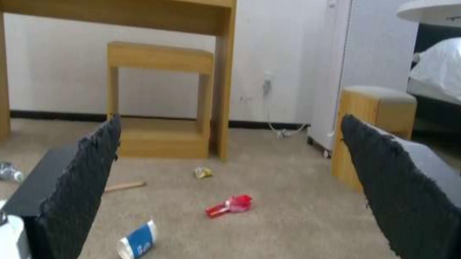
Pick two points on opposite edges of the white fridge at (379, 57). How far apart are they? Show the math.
True size: about 59.6 cm
Opposite edges: (322, 47), (411, 63)
Size in the image = sqrt((411 - 322)^2 + (63 - 47)^2) = 90 px
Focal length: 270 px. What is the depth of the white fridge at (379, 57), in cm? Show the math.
Depth = focal length * true size / size in the image = 270 * 59.6 / 90 = 178.8 cm
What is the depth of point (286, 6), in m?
2.230
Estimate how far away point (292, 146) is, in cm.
205.7
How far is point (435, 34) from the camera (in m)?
2.479
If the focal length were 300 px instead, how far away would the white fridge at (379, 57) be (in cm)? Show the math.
Depth = focal length * true size / size in the image = 300 * 59.6 / 90 = 198.7 cm
